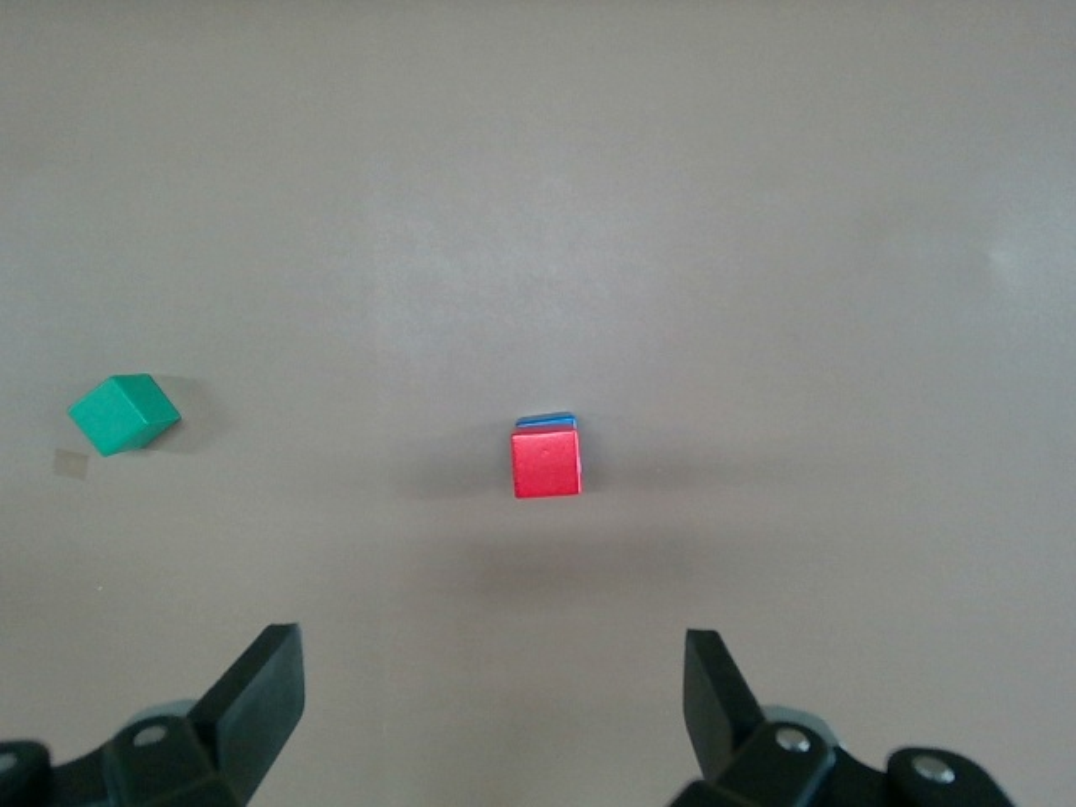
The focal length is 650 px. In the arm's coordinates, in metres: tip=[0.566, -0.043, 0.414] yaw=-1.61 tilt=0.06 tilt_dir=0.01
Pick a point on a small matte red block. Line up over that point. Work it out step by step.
Small matte red block: pixel (547, 469)
Where the gripper would land: (525, 464)
Gap right in the picture ≈ 0.016 m
Gap up in the picture ≈ -0.004 m
Picture right, in the arm's axes = (cos(yaw), sin(yaw)) = (cos(-1.61), sin(-1.61)) = (-0.039, -0.999)
Picture up, in the arm's axes = (-sin(yaw), cos(yaw)) = (0.999, -0.039)
Move = gap right · picture right + gap up · picture up = 0.016 · (-0.039, -0.999) + (-0.004) · (0.999, -0.039) = (-0.005, -0.016) m
New position = tip + move = (0.566, -0.043) + (-0.005, -0.016) = (0.561, -0.059) m
Distance to move = √((-0.005)² + (-0.016)²) = 0.017 m
Lined up before moving (within 0.02 m)? 0.017 < 0.02, so yes
